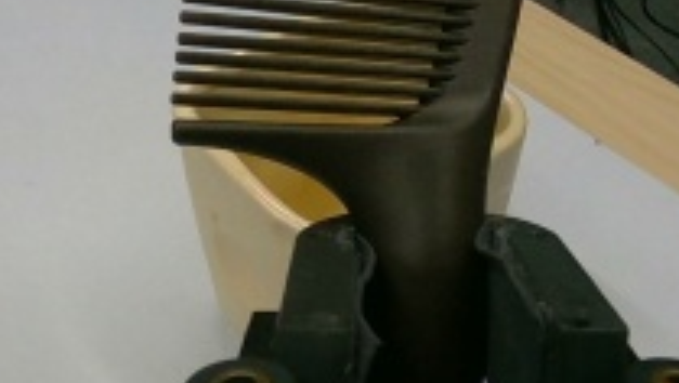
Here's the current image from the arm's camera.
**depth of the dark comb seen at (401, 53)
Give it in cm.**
9.6 centimeters

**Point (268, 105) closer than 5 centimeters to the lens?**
No

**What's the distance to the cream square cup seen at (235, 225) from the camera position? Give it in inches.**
7.9 inches

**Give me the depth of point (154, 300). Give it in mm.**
286 millimeters

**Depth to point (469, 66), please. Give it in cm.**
9.7 centimeters

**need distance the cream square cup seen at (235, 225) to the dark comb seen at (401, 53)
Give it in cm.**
11.5 centimeters

